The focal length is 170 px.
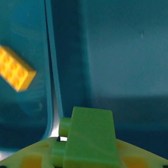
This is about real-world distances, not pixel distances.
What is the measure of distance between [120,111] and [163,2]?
132 mm

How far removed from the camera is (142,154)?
71 mm

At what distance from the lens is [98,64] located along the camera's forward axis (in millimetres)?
210

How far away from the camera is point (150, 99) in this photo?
19.3 centimetres

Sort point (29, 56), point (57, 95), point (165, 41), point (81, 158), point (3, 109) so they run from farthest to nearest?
point (3, 109) > point (29, 56) > point (165, 41) > point (57, 95) > point (81, 158)

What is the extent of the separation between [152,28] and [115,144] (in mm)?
161

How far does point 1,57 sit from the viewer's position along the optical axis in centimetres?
23.8

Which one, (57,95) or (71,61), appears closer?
(57,95)

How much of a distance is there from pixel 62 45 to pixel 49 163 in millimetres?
129

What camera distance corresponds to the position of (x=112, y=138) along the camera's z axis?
70 millimetres

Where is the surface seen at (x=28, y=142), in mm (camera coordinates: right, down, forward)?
(-68, 71, 203)

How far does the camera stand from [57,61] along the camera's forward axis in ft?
0.53

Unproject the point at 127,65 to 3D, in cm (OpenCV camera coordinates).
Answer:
(5.1, -2.2, 19.9)

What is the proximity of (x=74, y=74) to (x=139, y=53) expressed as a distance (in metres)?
0.08

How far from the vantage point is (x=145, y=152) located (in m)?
0.07

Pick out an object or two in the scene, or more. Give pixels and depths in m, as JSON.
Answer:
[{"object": "green brick", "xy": [89, 139], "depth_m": 0.069}]

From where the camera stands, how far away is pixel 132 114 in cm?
20.1

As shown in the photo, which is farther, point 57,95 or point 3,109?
point 3,109
